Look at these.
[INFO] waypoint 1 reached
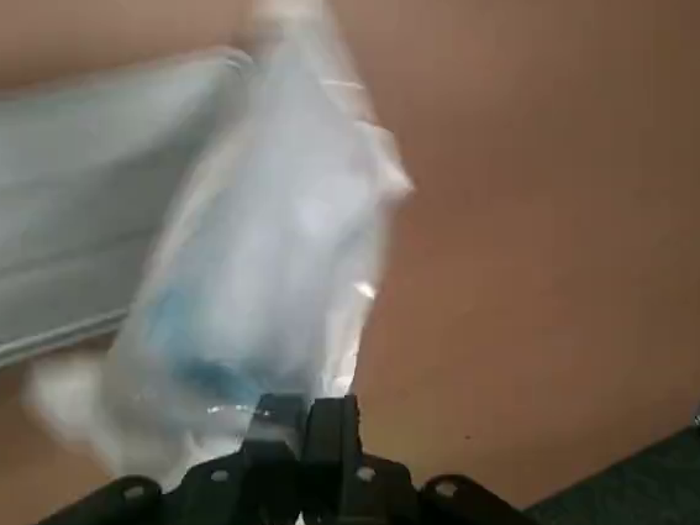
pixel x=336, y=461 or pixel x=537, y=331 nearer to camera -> Pixel x=336, y=461.
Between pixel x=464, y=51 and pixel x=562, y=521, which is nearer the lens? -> Pixel x=464, y=51.
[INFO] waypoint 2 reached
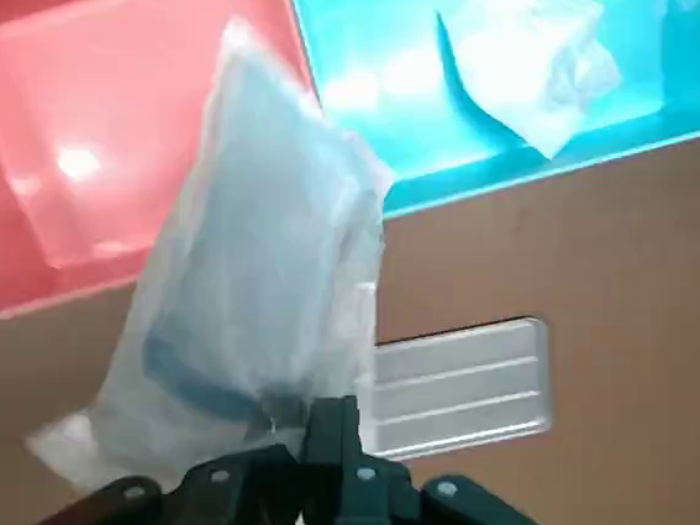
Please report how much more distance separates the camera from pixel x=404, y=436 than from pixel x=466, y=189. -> 6.5 inches.
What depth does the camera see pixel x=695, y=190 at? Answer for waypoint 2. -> 18.9 inches.
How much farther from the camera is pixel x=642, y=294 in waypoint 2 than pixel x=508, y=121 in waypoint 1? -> 7.1 inches.
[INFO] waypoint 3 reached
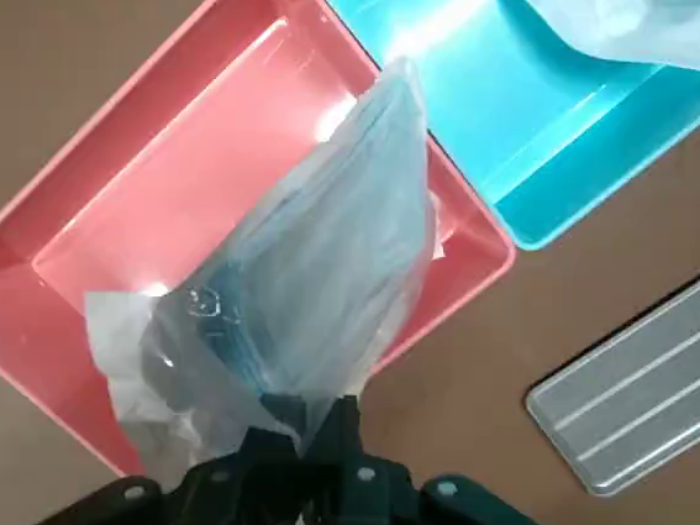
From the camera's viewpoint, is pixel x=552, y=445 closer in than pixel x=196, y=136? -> No.
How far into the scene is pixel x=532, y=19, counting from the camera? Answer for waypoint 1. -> 11.7 inches.
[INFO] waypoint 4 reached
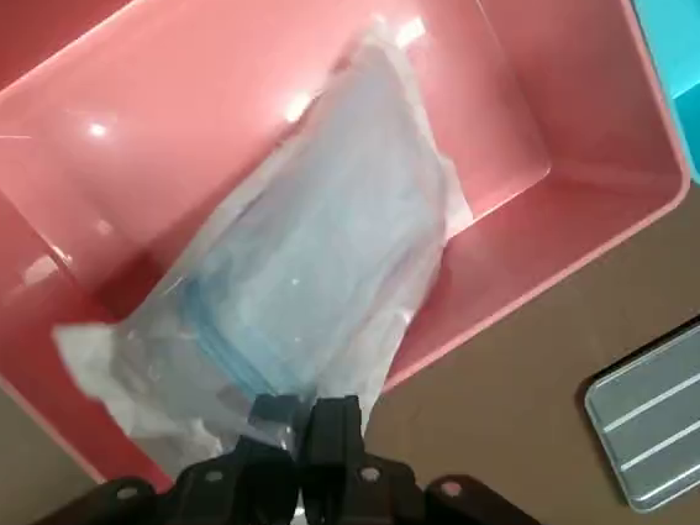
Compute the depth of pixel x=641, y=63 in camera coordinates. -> 8.5 inches.
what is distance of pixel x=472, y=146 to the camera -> 12.5 inches.
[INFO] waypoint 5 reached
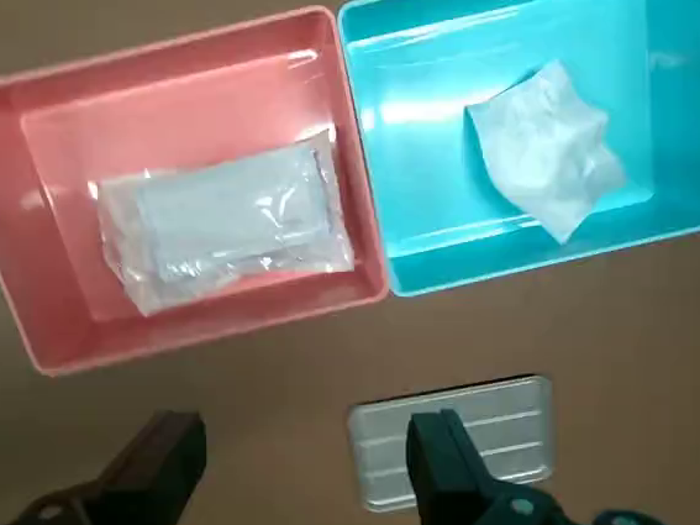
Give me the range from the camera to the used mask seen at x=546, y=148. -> 18.9 inches.
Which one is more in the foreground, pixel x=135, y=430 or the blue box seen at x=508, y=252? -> The blue box seen at x=508, y=252.
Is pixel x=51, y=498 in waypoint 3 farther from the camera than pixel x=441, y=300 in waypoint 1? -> Yes.
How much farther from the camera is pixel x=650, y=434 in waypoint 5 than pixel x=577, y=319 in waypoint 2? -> 3.1 inches.
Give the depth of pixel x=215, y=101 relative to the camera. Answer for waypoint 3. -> 14.9 inches.
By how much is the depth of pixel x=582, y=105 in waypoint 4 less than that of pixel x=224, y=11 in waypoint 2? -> 6.2 inches.
